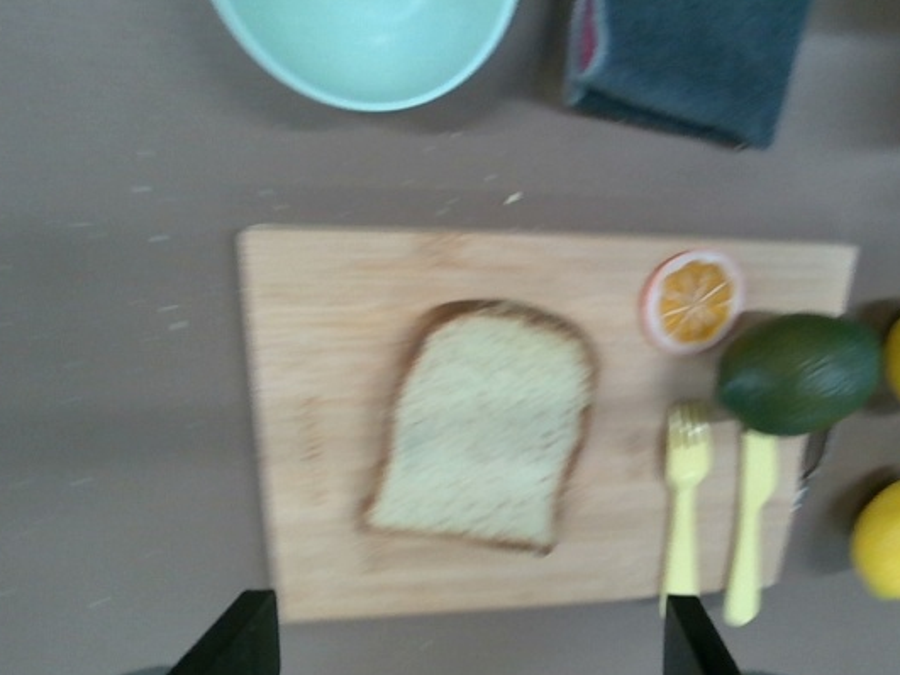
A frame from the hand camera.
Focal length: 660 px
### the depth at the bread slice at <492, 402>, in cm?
36.5 cm

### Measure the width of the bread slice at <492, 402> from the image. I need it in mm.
110 mm

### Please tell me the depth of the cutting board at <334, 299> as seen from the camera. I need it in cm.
33.0 cm

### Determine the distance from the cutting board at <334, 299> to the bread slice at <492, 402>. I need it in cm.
10.1 cm

